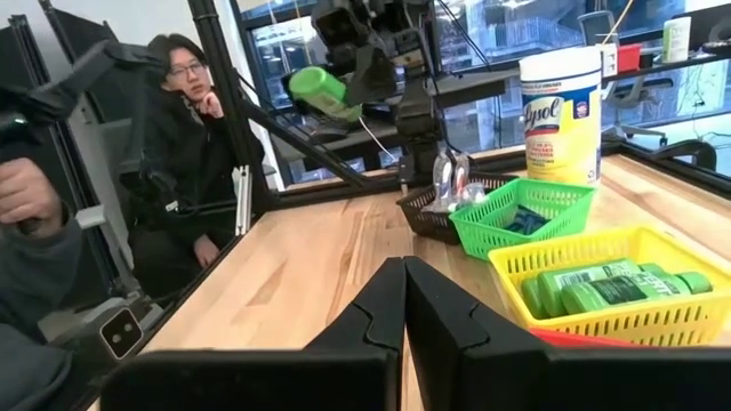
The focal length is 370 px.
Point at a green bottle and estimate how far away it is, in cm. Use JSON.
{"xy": [315, 87], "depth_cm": 34.8}
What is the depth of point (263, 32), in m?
3.38
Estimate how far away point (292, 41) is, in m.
3.39
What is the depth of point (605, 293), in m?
0.28
